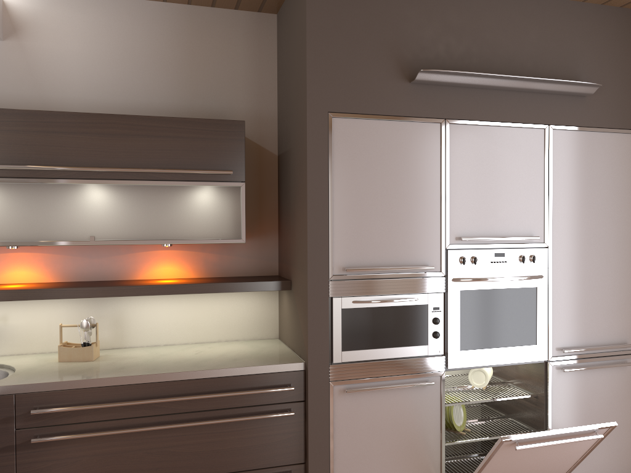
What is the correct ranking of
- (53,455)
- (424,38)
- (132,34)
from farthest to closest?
1. (132,34)
2. (424,38)
3. (53,455)

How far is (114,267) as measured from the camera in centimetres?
280

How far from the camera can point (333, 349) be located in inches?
98.7

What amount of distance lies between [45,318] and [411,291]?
5.92 feet

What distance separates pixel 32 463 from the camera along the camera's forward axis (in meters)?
2.19

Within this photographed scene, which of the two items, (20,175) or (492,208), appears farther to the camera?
(492,208)

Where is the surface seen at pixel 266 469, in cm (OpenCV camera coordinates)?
(-22, 105, 246)

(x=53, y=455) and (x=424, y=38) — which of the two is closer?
(x=53, y=455)

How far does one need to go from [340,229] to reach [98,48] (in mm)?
1535

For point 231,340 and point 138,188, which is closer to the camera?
point 138,188

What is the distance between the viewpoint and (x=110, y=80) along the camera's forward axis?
2.77 meters

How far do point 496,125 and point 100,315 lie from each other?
222 centimetres

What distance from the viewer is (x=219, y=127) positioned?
8.61 ft

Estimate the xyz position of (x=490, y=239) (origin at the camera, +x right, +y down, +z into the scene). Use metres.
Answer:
(0.87, 0.01, 2.70)

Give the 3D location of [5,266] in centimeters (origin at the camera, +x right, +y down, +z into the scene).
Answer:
(-150, 15, 265)

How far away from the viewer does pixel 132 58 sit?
280 cm

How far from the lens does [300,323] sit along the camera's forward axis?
8.51 ft

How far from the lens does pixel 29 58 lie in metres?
2.67

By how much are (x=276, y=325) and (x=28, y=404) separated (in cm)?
128

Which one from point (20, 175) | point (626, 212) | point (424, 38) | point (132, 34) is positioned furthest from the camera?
point (626, 212)

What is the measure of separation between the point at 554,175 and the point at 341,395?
1571 mm

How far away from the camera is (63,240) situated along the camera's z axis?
244cm

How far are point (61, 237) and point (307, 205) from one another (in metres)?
1.11
